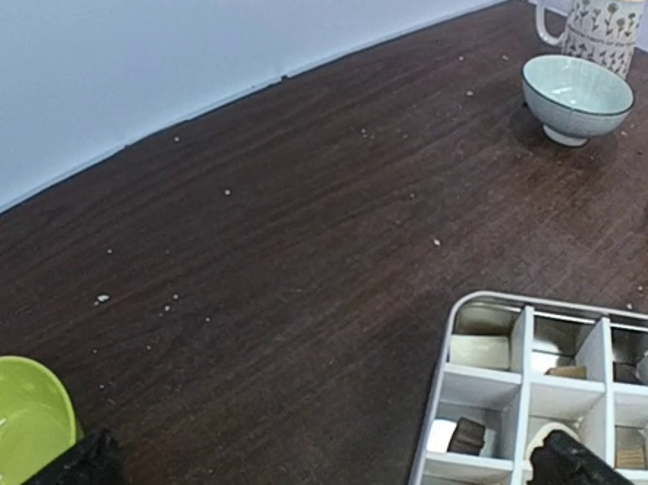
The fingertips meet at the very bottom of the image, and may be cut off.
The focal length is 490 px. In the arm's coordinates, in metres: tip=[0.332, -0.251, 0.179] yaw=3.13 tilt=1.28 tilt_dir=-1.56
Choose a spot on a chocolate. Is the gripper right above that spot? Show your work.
Chocolate: pixel (468, 432)
Going straight down, the gripper lands: below the picture
Offset right in the picture ≈ 0.061 m
Offset up in the picture ≈ 0.061 m
Picture right, in the arm's axes = (cos(yaw), sin(yaw)) = (cos(3.13), sin(3.13)) = (-1.000, 0.012)
Picture up, in the arm's axes = (-sin(yaw), cos(yaw)) = (-0.012, -1.000)
Move = offset right · picture right + offset up · picture up = 0.061 · (-1.000, 0.012) + 0.061 · (-0.012, -1.000) = (-0.062, -0.060) m
Target = tip + move = (0.332, -0.251) + (-0.062, -0.060) = (0.270, -0.311) m
Length of the move = √((-0.062)² + (-0.060)²) = 0.086 m
Lined up (within 0.02 m)? 0.086 ≥ 0.02, so no
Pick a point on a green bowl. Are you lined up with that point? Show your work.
Green bowl: pixel (3, 421)
Going straight down, the gripper lands: below the picture
Offset right in the picture ≈ -0.215 m
Offset up in the picture ≈ 0.061 m
Picture right, in the arm's axes = (cos(yaw), sin(yaw)) = (cos(3.13), sin(3.13)) = (-1.000, 0.012)
Picture up, in the arm's axes = (-sin(yaw), cos(yaw)) = (-0.012, -1.000)
Move = offset right · picture right + offset up · picture up = -0.215 · (-1.000, 0.012) + 0.061 · (-0.012, -1.000) = (0.214, -0.064) m
Target = tip + move = (0.332, -0.251) + (0.214, -0.064) = (0.546, -0.315) m
Length of the move = √(0.214² + (-0.064)²) = 0.223 m
Lined up (within 0.02 m)? 0.223 ≥ 0.02, so no
